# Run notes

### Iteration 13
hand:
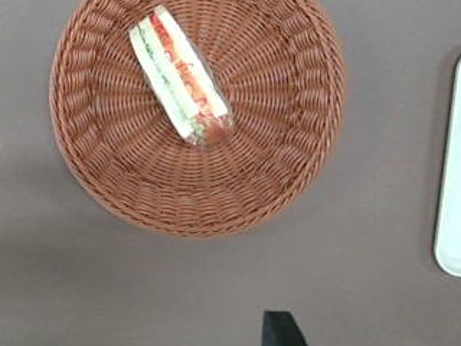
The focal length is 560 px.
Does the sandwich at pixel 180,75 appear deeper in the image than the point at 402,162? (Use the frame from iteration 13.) No.
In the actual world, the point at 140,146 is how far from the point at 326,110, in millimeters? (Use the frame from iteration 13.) 196 mm.

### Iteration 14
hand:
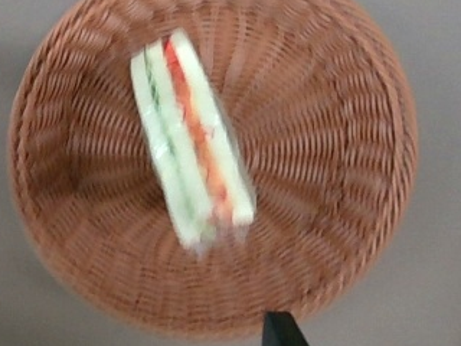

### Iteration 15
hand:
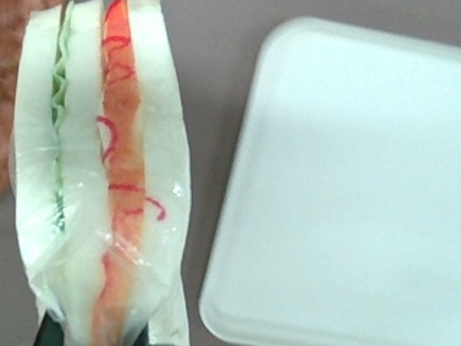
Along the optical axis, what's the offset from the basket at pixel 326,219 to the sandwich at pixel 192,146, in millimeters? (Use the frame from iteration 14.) -110 mm.
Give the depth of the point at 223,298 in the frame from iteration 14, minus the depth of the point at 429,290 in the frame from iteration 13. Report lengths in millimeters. -228 mm.
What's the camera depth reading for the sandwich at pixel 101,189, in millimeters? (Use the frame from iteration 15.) 138 mm.
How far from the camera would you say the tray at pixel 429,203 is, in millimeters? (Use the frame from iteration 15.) 467 mm.
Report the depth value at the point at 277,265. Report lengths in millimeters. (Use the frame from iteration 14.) 474 mm.
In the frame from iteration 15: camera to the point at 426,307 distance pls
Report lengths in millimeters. 497 mm.
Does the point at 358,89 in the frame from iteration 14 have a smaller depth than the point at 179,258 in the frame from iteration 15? No.
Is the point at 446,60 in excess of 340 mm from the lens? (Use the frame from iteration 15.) Yes.
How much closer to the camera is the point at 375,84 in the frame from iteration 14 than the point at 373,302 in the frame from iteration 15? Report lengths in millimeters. 83 mm.
